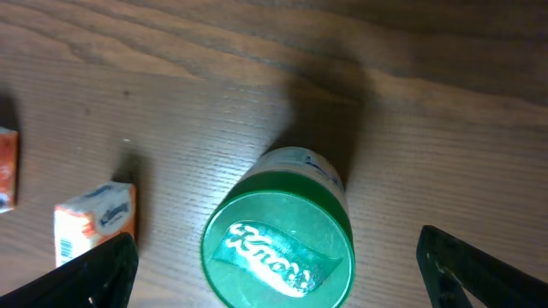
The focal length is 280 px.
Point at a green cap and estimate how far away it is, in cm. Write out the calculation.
Location: (278, 262)
Opposite edges: (202, 239), (351, 239)
Size in the image = 351 - 202 = 149 px
Physical size ~ 6.2 cm
Depth = focal length * physical size / size in the image = 280 * 6.2 / 149 = 11.7 cm
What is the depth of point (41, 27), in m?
0.203
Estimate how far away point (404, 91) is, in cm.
16.8
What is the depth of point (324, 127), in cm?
18.1
